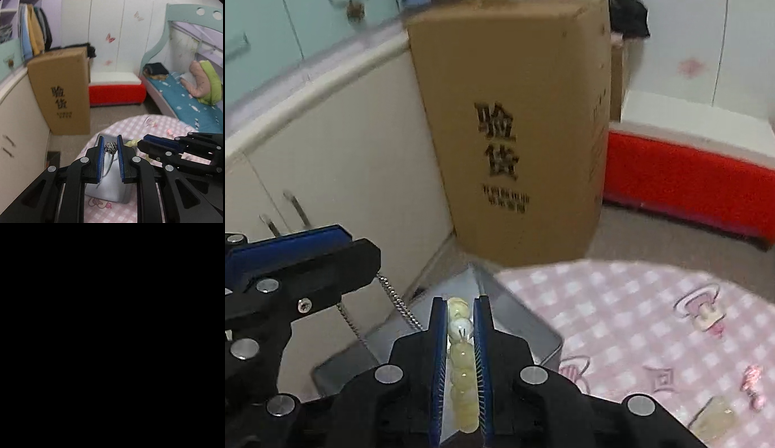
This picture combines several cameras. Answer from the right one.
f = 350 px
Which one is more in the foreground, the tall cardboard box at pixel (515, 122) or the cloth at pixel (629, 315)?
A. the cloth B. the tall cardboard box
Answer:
A
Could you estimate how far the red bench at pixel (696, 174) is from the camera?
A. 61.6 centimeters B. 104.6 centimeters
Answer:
B
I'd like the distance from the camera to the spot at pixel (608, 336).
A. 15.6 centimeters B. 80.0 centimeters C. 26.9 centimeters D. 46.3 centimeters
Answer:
C
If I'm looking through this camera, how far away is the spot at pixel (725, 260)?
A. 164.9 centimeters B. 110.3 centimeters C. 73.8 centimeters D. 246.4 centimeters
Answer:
B
